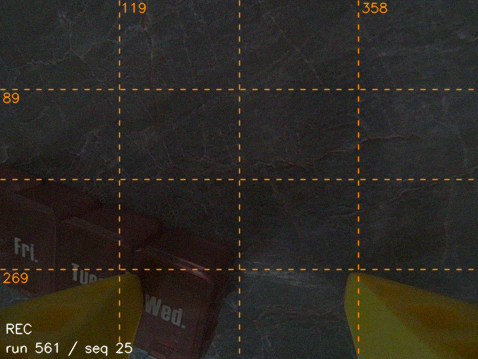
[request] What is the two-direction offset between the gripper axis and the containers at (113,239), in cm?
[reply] 4.1 left and 1.5 up
